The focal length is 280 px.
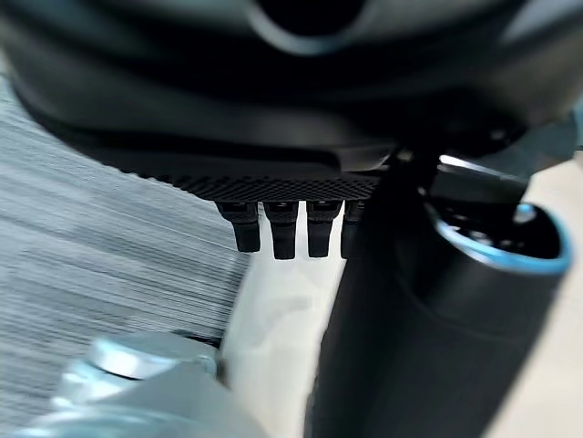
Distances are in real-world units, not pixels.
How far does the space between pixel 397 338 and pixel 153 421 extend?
15.1 cm

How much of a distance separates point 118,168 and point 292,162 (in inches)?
1.83

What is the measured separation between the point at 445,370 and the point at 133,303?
630mm

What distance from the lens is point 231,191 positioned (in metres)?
0.092

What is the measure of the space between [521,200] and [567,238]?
21mm

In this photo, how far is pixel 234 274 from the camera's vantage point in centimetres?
64.1

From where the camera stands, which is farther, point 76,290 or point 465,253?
point 76,290

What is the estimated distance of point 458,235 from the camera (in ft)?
0.200

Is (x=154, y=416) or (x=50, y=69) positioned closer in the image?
(x=50, y=69)

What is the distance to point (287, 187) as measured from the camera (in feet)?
0.288

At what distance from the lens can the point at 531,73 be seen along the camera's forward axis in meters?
0.051

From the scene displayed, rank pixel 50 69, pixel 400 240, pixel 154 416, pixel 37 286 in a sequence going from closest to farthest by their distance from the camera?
pixel 50 69, pixel 400 240, pixel 154 416, pixel 37 286

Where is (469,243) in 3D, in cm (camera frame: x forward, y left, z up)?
(6.1, -3.6, -0.3)

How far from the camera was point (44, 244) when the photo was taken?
1.733 ft

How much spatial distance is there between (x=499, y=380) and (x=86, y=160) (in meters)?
0.748

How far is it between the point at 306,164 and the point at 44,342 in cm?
67.0

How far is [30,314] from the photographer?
0.497 m

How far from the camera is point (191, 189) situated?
8.7cm

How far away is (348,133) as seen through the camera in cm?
6.2

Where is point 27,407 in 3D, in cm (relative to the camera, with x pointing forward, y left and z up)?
(46.3, 47.9, -30.7)

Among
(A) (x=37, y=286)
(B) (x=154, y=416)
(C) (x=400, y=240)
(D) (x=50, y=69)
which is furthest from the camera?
(A) (x=37, y=286)

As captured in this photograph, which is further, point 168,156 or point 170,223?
point 170,223

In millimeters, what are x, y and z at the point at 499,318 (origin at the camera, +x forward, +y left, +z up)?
(65, -46, -21)
